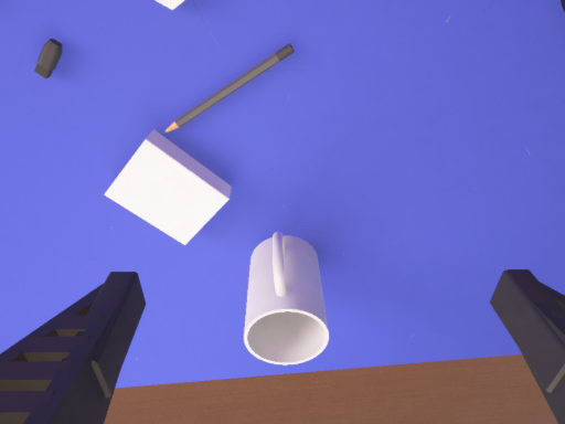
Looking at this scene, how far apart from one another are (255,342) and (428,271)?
0.741 feet

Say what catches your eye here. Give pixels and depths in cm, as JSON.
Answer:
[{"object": "mug", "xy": [297, 296], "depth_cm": 33.9}, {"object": "box", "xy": [169, 189], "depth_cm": 35.1}, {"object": "plug", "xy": [49, 57], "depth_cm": 29.9}, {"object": "pencil", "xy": [232, 87], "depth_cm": 31.9}]

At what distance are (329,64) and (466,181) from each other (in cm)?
18.7

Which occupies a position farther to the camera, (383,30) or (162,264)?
(162,264)

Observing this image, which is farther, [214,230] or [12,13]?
[214,230]

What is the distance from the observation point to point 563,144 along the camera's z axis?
1.180 ft

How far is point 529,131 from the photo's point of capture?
0.35 m

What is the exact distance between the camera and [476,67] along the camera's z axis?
320mm

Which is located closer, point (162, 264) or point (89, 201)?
point (89, 201)

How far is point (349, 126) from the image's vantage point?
13.65 inches

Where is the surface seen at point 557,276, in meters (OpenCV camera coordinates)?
(0.338, 0.079, 0.455)

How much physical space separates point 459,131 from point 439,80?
0.06 m

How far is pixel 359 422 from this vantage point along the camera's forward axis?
6.231 feet

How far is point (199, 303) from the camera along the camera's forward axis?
0.47 m

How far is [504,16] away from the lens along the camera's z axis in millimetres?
298

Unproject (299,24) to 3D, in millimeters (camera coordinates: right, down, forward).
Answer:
(14, -151, 300)

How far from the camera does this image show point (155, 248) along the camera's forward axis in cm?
42.3

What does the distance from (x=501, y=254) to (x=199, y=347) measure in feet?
1.33
